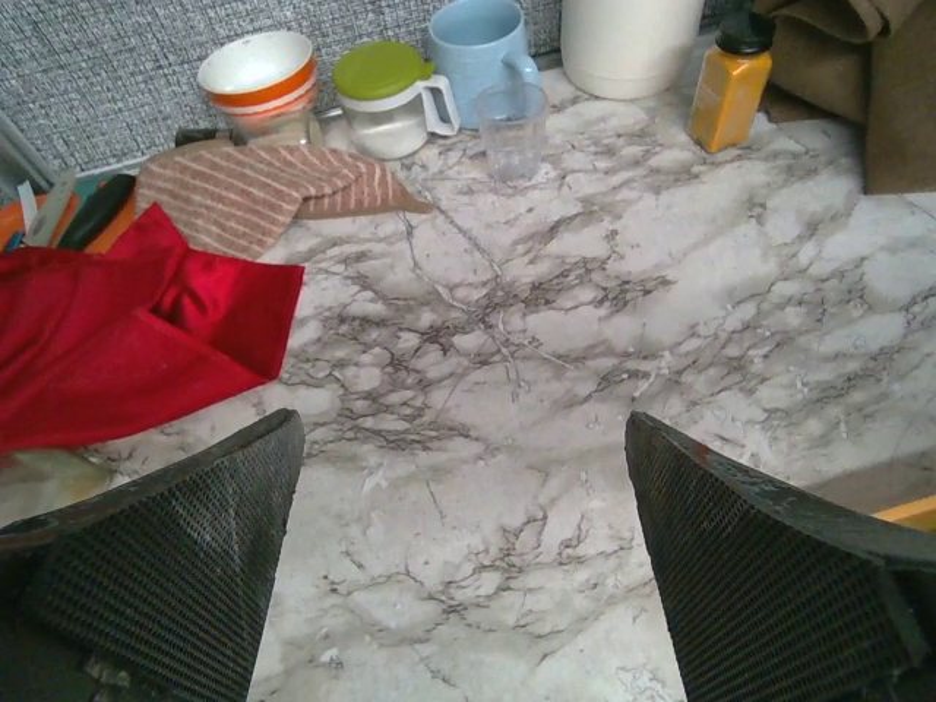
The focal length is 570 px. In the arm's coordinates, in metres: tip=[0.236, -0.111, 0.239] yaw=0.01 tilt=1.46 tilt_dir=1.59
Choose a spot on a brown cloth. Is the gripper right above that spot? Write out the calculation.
Brown cloth: at (231, 198)
Going straight down, the gripper lands at: (494, 593)
Gap right in the image ≈ -0.222 m
Gap up in the image ≈ 0.325 m
Image right, in the arm's axes = (cos(yaw), sin(yaw)) = (cos(0.01), sin(0.01)) = (1.000, 0.010)
Image up, in the arm's axes = (-sin(yaw), cos(yaw)) = (-0.010, 1.000)
Move = gap right × image right + gap up × image up = -0.222 × (1.000, 0.010) + 0.325 × (-0.010, 1.000) = (-0.225, 0.323) m
Target = tip + move = (0.236, -0.111) + (-0.225, 0.323) = (0.011, 0.212) m
Length of the move = √((-0.225)² + 0.323²) = 0.394 m
Lined up (within 0.02 m)? 0.394 ≥ 0.02, so no
